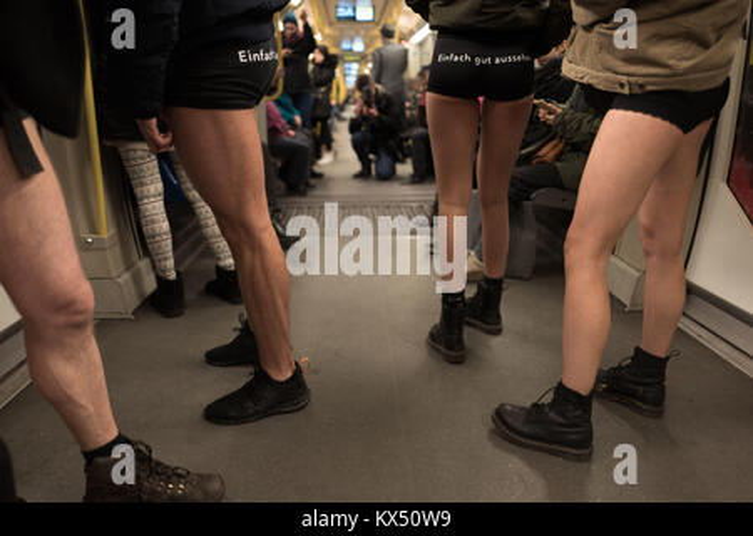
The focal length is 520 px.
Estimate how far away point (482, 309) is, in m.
2.11
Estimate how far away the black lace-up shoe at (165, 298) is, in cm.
228.5
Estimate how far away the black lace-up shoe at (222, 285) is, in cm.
242.3
